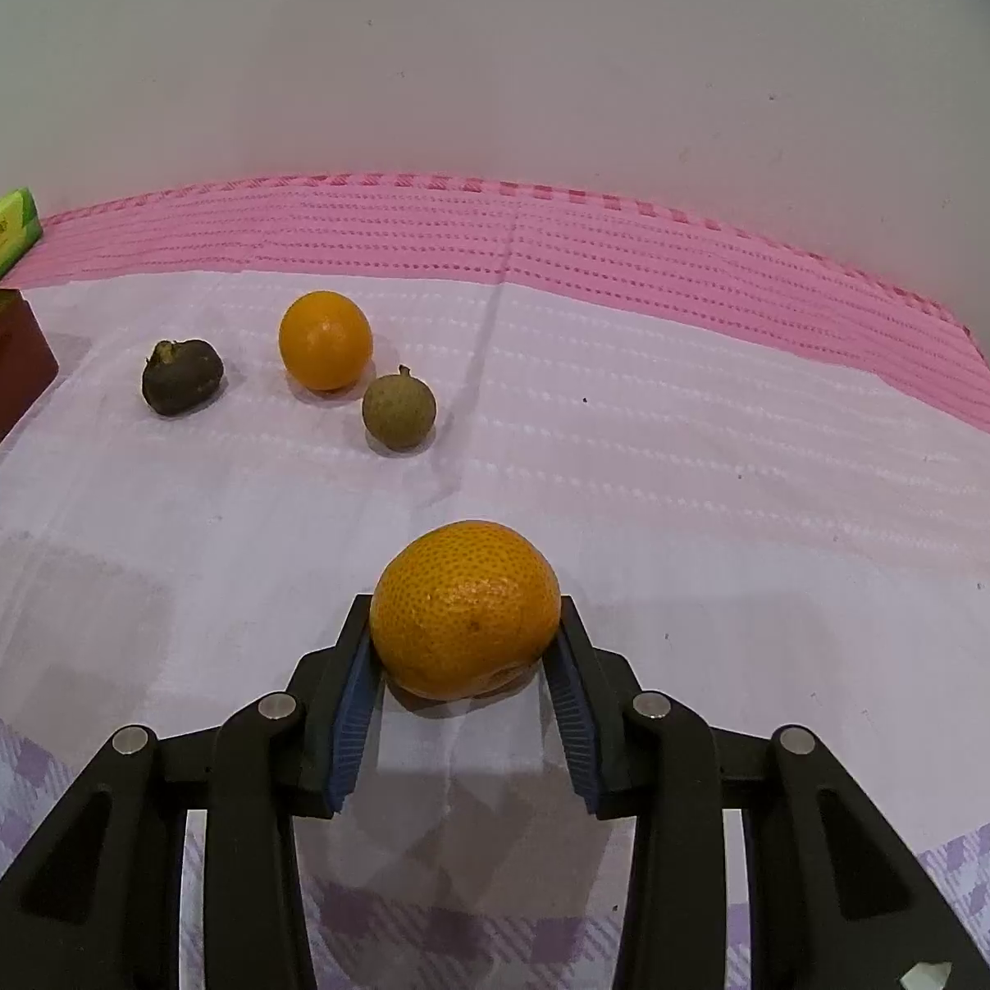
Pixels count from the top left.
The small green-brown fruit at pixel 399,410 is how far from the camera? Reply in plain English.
Close to 15.8cm.

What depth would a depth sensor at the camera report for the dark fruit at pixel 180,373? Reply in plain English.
16.6cm, roughly.

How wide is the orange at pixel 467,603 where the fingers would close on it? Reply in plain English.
Approximately 3.9cm.

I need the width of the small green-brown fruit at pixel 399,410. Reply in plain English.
Around 2.5cm across.

